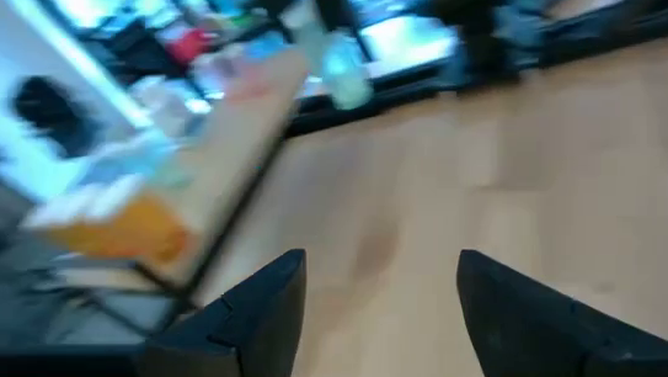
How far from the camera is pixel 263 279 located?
8.6 centimetres

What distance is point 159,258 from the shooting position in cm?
32.6

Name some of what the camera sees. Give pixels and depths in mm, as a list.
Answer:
- shelf (238, 115): 501 mm

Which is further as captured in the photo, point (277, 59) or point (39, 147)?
point (39, 147)

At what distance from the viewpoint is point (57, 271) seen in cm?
39.4

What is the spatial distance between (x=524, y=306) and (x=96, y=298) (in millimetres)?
493

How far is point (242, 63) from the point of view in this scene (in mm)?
505

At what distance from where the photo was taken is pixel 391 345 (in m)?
0.337

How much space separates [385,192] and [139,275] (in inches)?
11.34

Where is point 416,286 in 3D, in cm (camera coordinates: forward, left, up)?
(36.6, -7.7, -9.1)

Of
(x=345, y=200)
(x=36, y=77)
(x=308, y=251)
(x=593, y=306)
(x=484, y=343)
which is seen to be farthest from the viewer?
(x=36, y=77)

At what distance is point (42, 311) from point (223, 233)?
3.336 meters

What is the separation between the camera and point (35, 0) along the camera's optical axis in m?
2.944

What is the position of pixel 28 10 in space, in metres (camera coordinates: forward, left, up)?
(2.966, 2.203, 1.283)

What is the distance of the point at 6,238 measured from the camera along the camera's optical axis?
10.317 feet

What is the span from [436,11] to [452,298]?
13.42 inches

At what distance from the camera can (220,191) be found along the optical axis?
1.220 feet

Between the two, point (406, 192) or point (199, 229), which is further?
point (406, 192)
